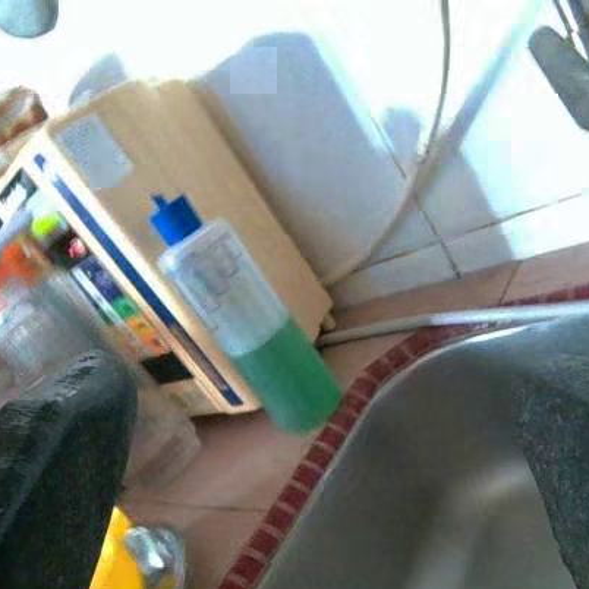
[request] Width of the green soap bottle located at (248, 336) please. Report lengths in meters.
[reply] About 0.053 meters.
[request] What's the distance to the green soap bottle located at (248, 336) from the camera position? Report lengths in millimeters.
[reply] About 420 millimeters.
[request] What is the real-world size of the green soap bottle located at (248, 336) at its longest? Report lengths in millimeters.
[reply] About 203 millimeters.
